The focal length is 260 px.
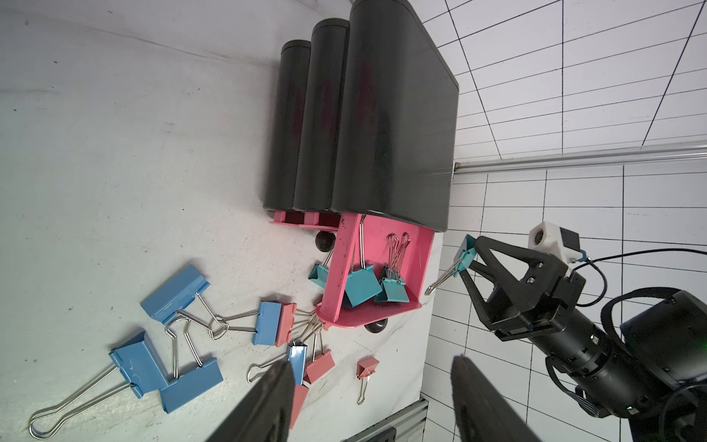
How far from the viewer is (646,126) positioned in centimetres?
55.0

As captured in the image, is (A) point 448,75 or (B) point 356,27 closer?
(B) point 356,27

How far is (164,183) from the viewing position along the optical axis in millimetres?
258

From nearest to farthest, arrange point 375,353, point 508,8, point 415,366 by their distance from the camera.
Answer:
point 508,8, point 375,353, point 415,366

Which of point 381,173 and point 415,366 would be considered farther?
point 415,366

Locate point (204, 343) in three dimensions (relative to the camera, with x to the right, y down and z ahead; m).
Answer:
(-0.165, 0.128, 0.291)

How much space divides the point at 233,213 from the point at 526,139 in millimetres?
764

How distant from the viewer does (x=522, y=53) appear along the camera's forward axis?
0.48 metres

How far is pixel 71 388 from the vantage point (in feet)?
0.71

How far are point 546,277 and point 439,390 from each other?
69.2 cm

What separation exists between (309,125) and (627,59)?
1.884ft

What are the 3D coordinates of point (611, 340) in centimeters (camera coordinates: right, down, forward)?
(23.8, 10.3, 22.5)

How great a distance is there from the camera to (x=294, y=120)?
0.31 metres

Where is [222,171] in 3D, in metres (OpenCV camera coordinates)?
(-0.149, -0.052, 0.298)

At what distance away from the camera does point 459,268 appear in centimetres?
25.0

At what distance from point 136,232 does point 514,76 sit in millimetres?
677

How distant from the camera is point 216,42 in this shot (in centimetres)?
28.8

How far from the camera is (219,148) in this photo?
0.965 feet

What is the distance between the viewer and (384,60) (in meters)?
0.24

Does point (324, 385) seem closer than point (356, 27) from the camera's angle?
No

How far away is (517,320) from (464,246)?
0.08 metres

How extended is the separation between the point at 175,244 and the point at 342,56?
25.3cm

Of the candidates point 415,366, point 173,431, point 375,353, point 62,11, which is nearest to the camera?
point 62,11
